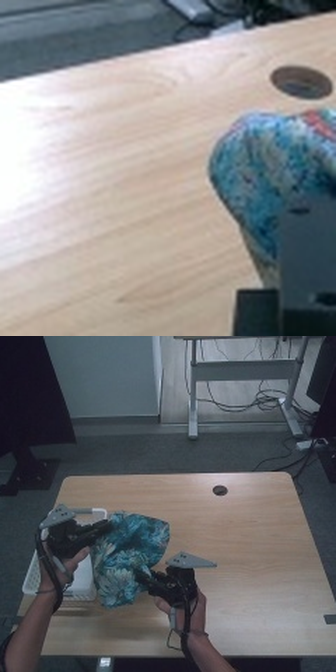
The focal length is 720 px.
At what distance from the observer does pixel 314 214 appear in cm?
10.4

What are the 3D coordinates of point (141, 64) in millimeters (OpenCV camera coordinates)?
(-17, -77, 557)

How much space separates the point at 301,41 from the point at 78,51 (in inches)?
49.51

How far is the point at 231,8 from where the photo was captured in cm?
204.5

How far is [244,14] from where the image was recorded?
6.605 feet

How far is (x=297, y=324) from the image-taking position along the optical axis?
0.258 ft

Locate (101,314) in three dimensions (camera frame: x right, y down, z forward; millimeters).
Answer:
(-31, 72, 362)

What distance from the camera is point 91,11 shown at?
1.983 m

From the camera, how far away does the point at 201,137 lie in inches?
19.17

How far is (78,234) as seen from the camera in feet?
1.335

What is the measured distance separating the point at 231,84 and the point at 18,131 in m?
0.159

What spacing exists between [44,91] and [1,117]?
0.041m

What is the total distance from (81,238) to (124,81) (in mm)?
165

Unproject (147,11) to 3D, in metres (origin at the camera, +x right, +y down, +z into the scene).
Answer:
(-0.044, -0.419, 2.011)

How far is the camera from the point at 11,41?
1822 mm

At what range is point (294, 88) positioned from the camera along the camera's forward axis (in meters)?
0.549
